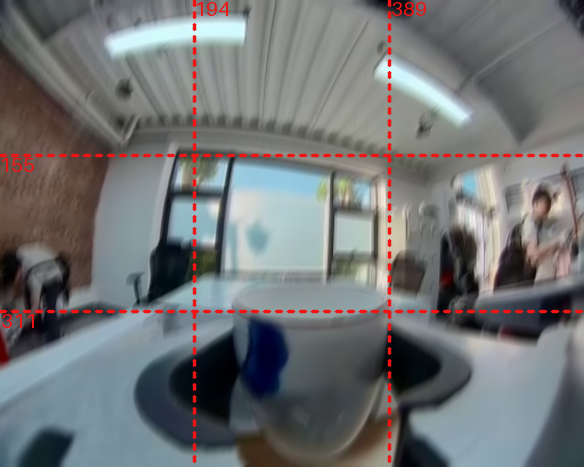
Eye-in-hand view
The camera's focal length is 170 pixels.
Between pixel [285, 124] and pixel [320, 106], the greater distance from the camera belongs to pixel [285, 124].
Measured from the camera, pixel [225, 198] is two hundred fifty centimetres away.
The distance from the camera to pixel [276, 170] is two hundred seventy-two centimetres.
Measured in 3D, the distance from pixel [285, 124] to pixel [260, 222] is one hundred forty-nine centimetres.
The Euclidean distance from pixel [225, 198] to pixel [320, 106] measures one hundred eighty-two centimetres.
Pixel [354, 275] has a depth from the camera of two hundred seventy-seven centimetres.
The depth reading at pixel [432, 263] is two hundred twenty-three centimetres.
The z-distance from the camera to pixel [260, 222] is two hundred fifty-eight centimetres.
